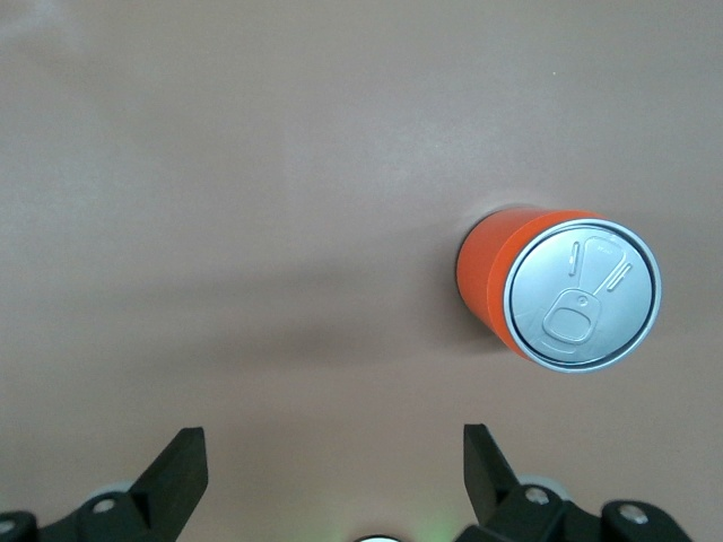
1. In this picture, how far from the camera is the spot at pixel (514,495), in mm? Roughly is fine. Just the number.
113
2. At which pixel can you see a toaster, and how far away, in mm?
not in view
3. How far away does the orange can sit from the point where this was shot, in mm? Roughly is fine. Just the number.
454
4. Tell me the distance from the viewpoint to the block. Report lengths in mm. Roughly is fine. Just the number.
not in the image
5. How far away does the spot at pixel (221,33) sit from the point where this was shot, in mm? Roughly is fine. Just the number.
601
